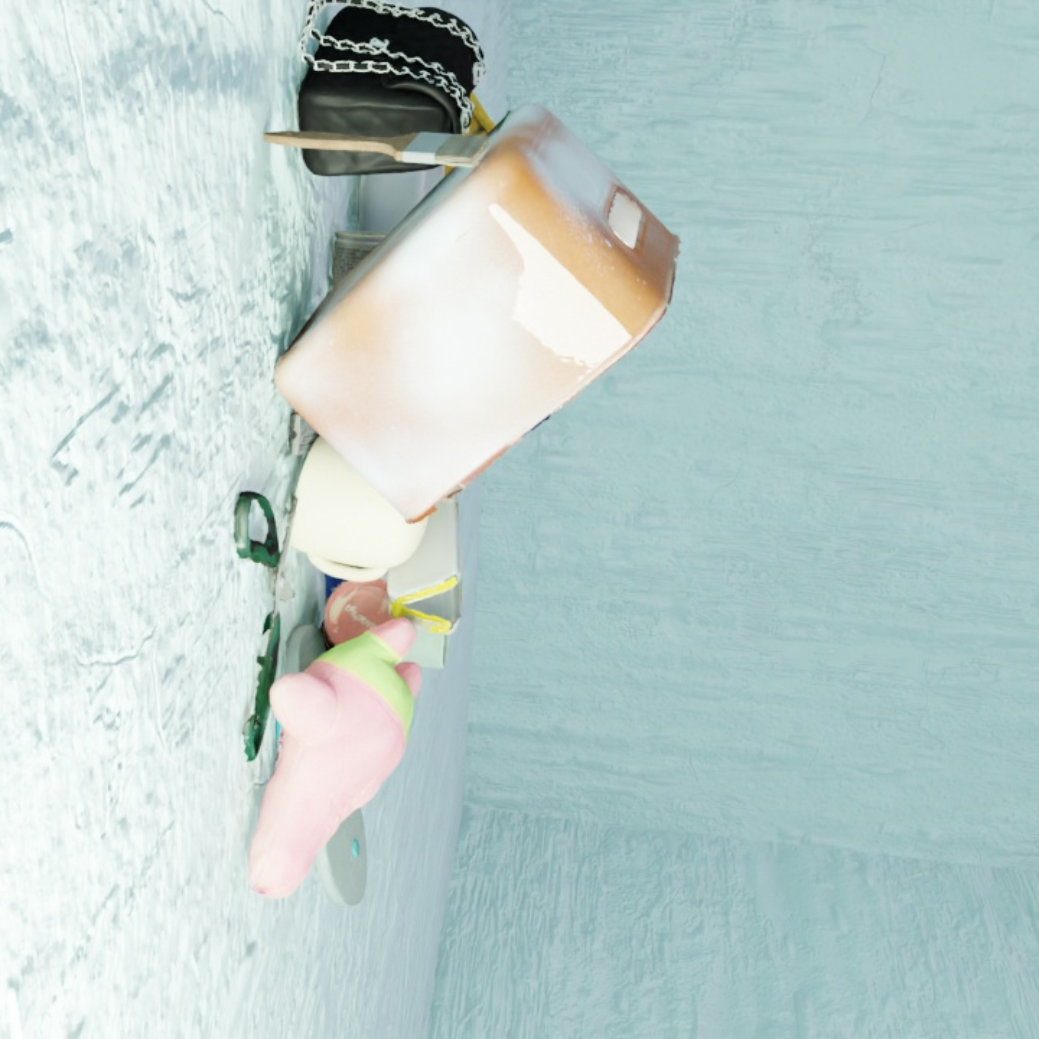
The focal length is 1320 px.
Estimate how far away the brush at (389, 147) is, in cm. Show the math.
Opposite edges: (263, 140), (487, 150)
Real span across the line of sight ≈ 14.1 cm
Span in the image = √((487 − 263)² + (150 − 140)²) = 224 px
Distance from the camera = focal length × real span / span in the image = 1320 × 14.1 / 224 = 83.1 cm
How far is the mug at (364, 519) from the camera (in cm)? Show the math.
Opposite edges: (301, 467), (413, 554)
Real span across the line of sight ≈ 11.4 cm
Span in the image = √((413 − 301)² + (554 − 467)²) = 142 px
Distance from the camera = focal length × real span / span in the image = 1320 × 11.4 / 142 = 106.0 cm
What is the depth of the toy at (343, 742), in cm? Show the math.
Opposite edges: (406, 621), (259, 894)
Real span across the line of sight ≈ 23.8 cm
Span in the image = √((406 − 259)² + (894 − 621)²) = 310 px
Distance from the camera = focal length × real span / span in the image = 1320 × 23.8 / 310 = 101.3 cm
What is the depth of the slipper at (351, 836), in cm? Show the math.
Opposite edges: (303, 624), (350, 907)
Real span across the line of sight ≈ 24.4 cm
Span in the image = √((350 − 303)² + (907 − 624)²) = 287 px
Distance from the camera = focal length × real span / span in the image = 1320 × 24.4 / 287 = 112.2 cm
